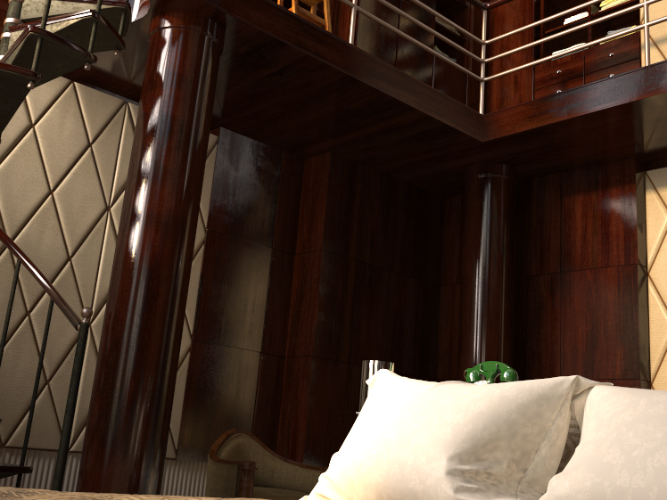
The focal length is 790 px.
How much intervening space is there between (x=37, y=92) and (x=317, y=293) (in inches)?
72.3

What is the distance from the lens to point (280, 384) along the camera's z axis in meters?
4.53

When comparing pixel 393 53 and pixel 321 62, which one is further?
pixel 393 53

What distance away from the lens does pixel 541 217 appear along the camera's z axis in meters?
4.77

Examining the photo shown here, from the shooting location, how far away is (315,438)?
4353 millimetres

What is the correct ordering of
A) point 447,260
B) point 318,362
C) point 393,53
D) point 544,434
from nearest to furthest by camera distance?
point 544,434
point 318,362
point 393,53
point 447,260

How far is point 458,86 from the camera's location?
5.34 m

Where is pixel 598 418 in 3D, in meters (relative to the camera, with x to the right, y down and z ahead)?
(0.40, 0.26, 1.23)

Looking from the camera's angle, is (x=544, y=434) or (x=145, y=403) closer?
(x=544, y=434)

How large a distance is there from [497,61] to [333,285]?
2119mm

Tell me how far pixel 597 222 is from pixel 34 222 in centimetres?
301

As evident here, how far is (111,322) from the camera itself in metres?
2.99

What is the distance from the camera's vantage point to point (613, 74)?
4803 mm

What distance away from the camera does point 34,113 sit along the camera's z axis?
3.72 m

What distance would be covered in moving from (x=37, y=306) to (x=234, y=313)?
1.11 meters

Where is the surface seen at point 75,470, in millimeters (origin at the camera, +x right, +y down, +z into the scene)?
(-1202, 1024, 3692)

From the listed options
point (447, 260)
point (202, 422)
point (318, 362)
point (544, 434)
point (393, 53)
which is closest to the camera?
point (544, 434)

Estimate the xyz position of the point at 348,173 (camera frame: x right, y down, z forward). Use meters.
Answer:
(0.09, -0.47, 4.78)

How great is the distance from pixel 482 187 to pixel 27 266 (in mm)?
2605

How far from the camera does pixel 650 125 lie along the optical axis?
4.00m

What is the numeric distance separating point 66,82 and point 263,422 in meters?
2.09

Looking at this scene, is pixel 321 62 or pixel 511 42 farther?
pixel 511 42

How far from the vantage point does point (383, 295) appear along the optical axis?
4.86 metres
